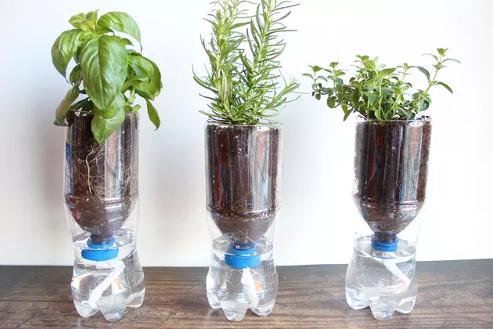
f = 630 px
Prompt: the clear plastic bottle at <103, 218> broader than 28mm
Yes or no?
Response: Yes

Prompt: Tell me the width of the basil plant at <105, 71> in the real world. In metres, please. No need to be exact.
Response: 0.09

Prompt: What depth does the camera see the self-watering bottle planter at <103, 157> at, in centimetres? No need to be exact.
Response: 53

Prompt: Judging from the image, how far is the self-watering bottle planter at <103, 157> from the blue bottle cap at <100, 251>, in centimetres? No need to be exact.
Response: 8

